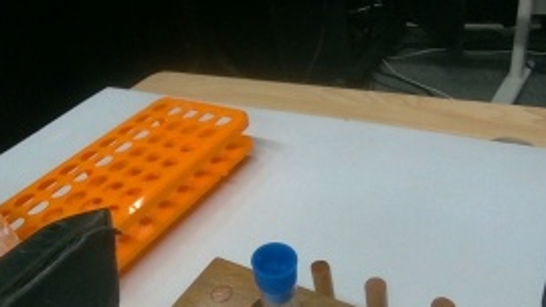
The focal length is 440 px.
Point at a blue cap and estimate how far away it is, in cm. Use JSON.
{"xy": [274, 257], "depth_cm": 15.7}
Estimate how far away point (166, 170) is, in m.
0.35
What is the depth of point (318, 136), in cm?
43.7
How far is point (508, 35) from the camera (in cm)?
192.5
